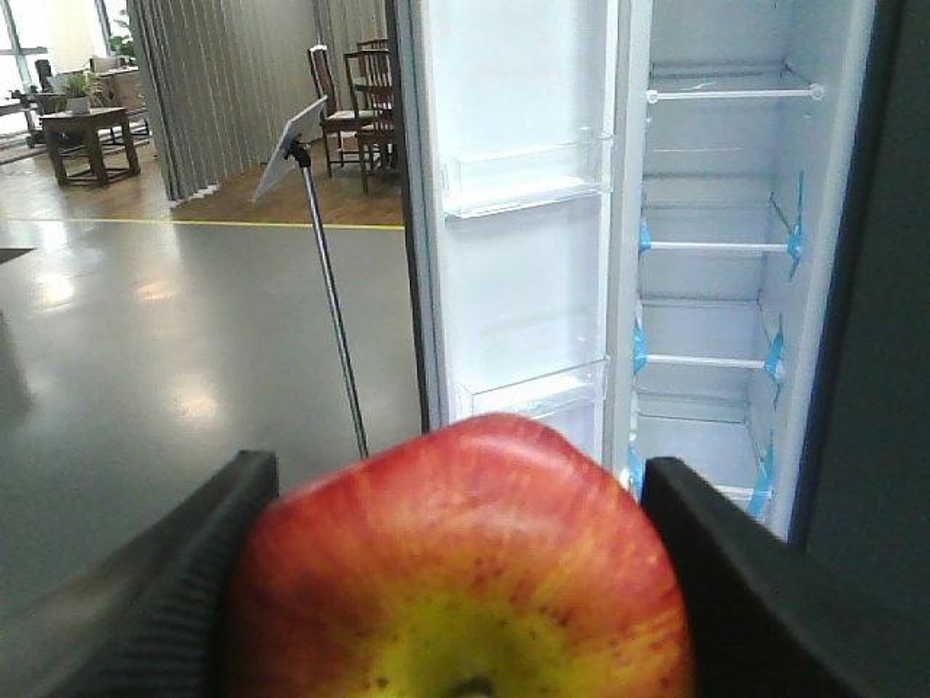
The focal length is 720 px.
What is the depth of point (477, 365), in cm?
122.9
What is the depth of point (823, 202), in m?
1.23
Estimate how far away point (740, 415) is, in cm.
187.2
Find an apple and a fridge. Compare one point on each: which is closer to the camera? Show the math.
Apple: at (472, 560), depth ≈ 8.7 cm
Fridge: at (631, 163), depth ≈ 122.1 cm
Compare the depths: 8.7 < 122.1
Closer: apple
